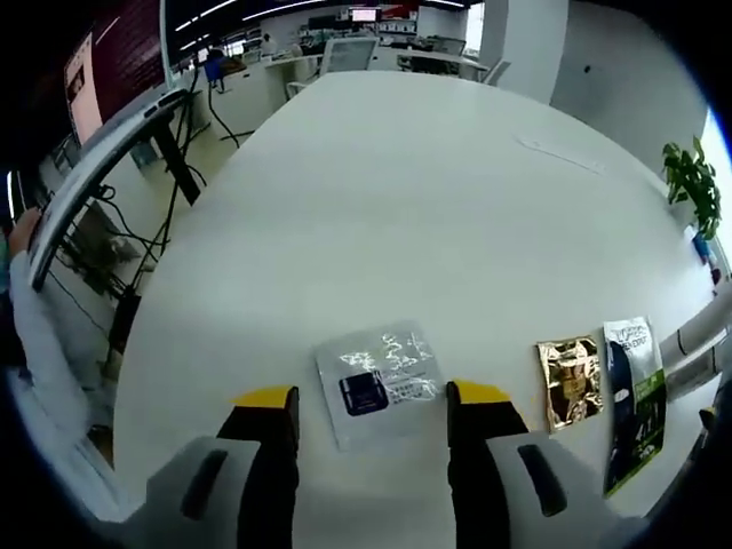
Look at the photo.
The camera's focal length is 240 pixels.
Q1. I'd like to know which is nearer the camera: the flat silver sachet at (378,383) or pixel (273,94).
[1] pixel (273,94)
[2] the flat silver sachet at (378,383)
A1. [2]

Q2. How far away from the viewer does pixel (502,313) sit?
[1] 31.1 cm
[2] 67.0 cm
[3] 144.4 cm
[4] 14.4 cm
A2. [4]

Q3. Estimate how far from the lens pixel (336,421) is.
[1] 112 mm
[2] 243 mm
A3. [1]

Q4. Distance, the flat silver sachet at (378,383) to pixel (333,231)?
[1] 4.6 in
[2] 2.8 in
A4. [1]

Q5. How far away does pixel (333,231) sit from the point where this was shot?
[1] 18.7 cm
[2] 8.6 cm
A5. [1]

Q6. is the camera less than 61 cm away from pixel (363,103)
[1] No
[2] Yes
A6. [2]

